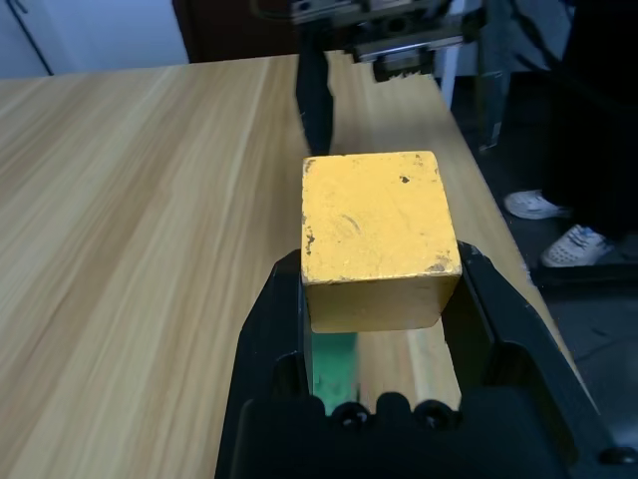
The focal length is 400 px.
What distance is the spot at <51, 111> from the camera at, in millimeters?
~504 millimetres

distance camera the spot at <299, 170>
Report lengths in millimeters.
~378 millimetres

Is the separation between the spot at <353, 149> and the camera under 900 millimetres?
yes

